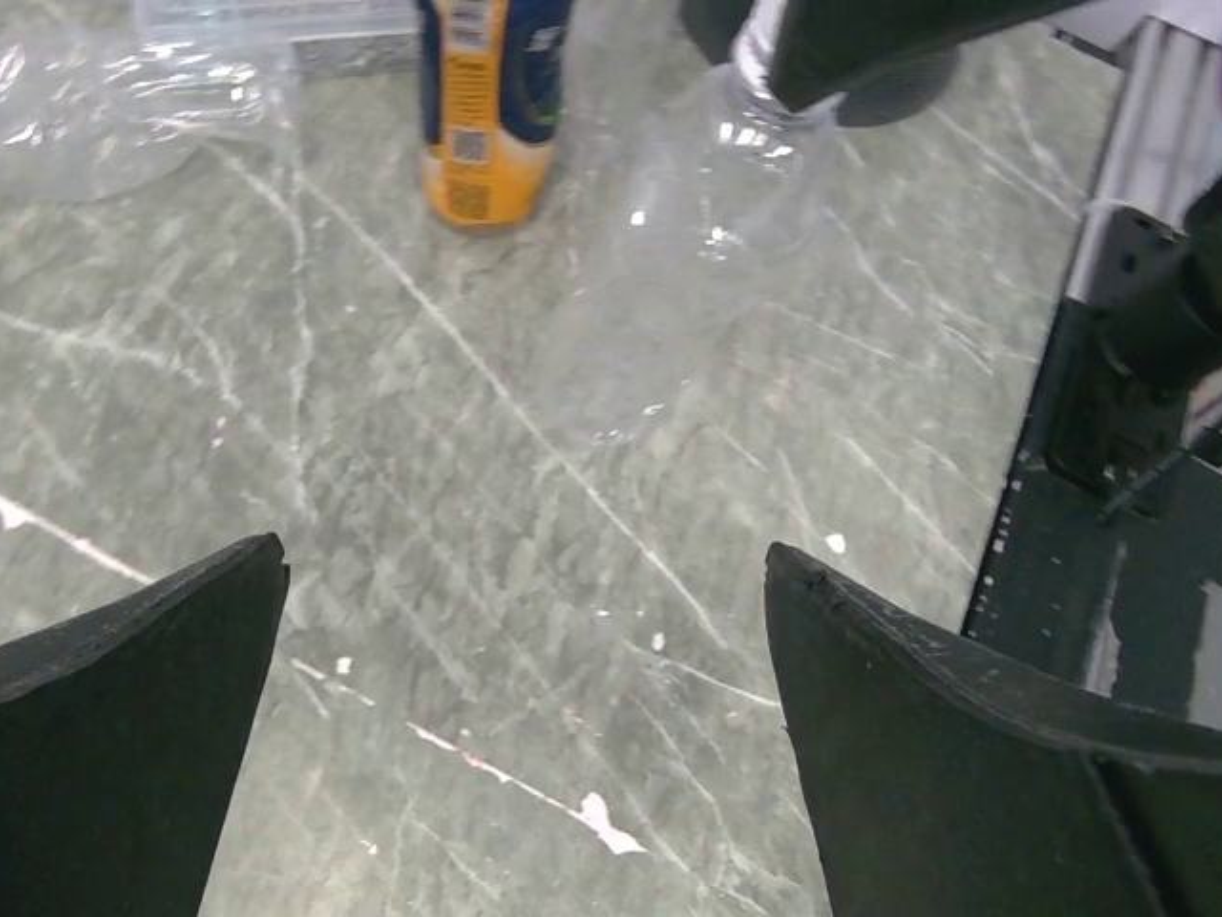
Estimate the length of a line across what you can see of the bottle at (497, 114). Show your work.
Physical size ≈ 6.2 cm
Edge pixels: (422, 114), (558, 114)
Size in the image = 558 − 422 = 136 px
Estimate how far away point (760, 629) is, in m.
0.393
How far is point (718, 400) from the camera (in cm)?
43.3
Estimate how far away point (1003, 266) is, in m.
0.492
